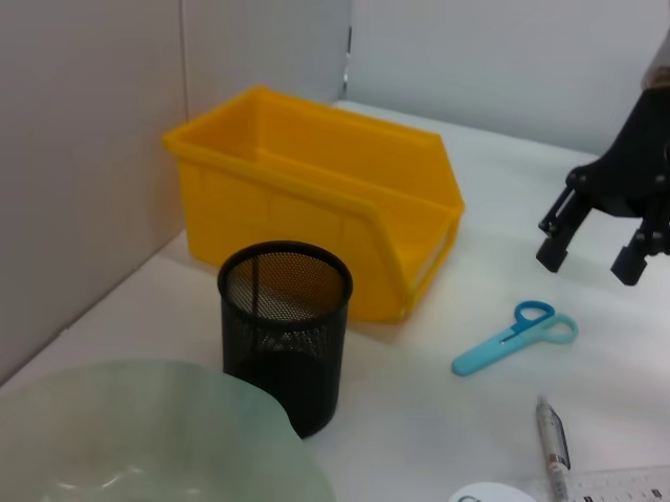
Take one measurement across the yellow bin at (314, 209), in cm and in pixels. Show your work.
Actual size: about 24.3 cm
Edge pixels: (178, 170), (454, 243)
Apparent size = sqrt((454 - 178)^2 + (243 - 170)^2) = 285 px
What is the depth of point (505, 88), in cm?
84.2
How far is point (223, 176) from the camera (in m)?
0.493
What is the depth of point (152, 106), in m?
0.511
